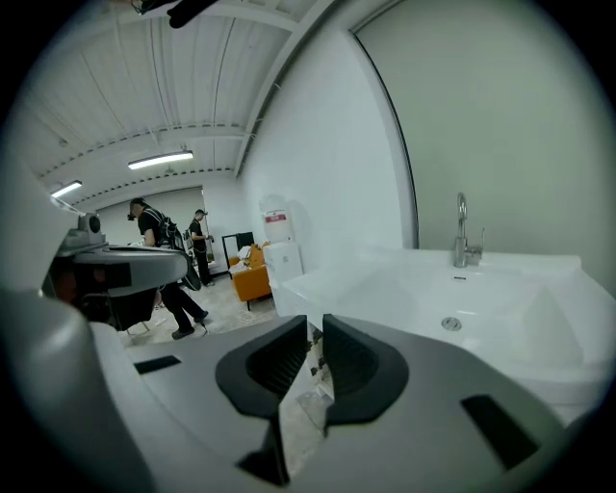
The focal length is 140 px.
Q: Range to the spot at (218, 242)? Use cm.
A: 369.5 cm
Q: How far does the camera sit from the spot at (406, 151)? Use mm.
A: 617 mm
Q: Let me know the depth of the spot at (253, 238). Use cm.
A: 359.2 cm
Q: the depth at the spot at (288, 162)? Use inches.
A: 54.1 in
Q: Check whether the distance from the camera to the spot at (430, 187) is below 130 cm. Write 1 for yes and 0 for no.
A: 1
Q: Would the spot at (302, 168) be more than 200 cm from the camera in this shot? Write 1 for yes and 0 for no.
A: 0
